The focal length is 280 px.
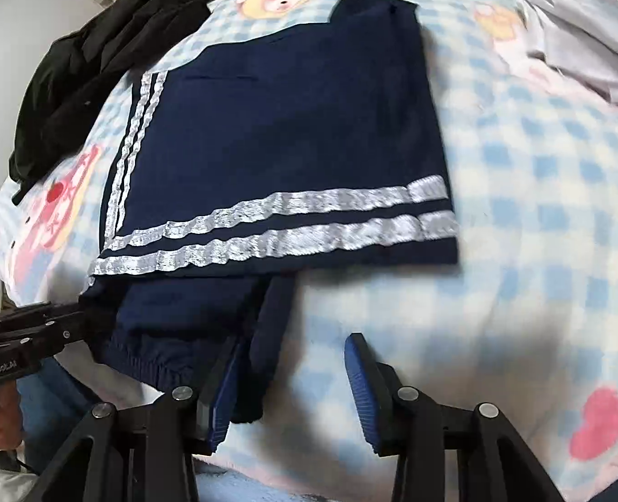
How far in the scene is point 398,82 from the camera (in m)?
0.150

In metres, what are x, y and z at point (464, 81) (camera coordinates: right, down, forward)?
(0.119, -0.130, 0.160)

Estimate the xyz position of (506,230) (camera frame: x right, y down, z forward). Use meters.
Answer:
(0.099, -0.012, 0.115)

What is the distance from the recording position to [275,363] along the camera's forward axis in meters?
0.131

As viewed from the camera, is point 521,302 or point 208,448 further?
point 521,302

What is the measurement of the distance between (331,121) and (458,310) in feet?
0.406

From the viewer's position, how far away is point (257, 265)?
13.7 centimetres

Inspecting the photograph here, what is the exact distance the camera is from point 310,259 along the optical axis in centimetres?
13.1

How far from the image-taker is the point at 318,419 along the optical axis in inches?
4.72

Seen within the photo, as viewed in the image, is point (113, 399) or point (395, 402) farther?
point (113, 399)

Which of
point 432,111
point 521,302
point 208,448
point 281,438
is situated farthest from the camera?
point 432,111

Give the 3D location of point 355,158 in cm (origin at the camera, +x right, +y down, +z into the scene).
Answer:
(2.5, -5.0, 14.5)

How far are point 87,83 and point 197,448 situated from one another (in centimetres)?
51.7

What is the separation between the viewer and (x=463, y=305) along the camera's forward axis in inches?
4.51

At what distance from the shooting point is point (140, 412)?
6.2 centimetres

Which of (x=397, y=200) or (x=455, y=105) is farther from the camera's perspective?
(x=455, y=105)

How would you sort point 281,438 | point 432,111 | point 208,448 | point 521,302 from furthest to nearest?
1. point 432,111
2. point 281,438
3. point 521,302
4. point 208,448

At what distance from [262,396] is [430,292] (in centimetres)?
9.8

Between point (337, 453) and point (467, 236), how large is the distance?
12.6 cm

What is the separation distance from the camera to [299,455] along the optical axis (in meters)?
0.117

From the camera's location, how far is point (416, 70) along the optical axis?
0.497 ft

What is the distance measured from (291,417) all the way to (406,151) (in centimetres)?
15.4

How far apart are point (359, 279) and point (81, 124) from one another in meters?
0.451
